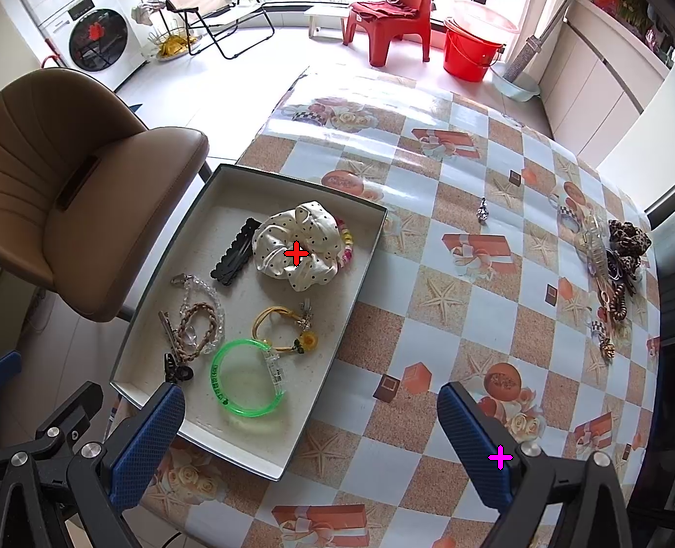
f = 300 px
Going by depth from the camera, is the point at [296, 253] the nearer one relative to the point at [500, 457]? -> No.
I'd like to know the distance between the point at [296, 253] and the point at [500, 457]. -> Approx. 9.7 in.
